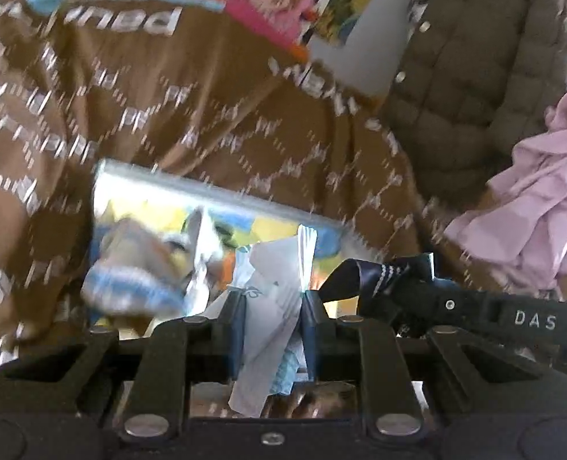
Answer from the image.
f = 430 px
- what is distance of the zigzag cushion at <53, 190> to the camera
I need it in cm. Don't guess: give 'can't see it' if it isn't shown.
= can't see it
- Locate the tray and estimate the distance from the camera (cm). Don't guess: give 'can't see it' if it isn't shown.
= <177, 183>, 47.1cm
